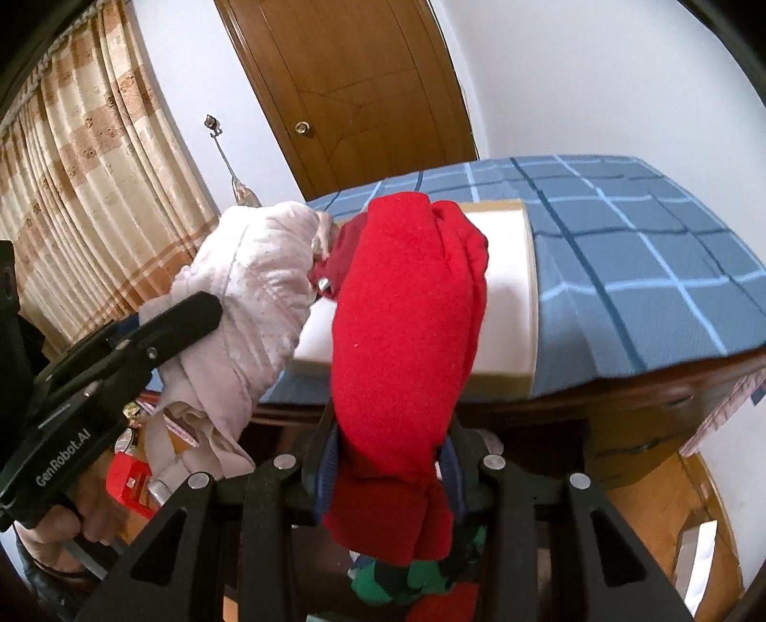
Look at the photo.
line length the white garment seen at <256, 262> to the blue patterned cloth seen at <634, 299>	28.8 centimetres.
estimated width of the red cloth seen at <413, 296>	4.5 centimetres.
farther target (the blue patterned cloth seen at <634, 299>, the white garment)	The blue patterned cloth.
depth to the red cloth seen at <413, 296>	9.4 centimetres.
